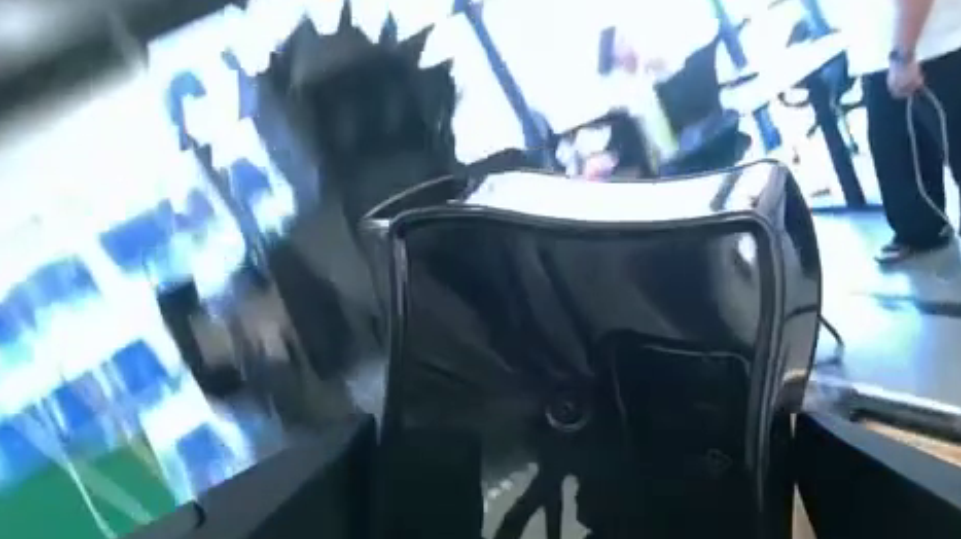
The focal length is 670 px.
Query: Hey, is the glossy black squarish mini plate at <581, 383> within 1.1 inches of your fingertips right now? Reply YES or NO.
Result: YES
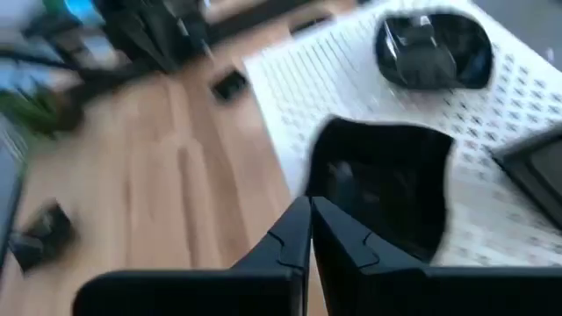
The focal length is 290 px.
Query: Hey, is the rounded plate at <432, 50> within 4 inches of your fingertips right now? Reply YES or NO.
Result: NO
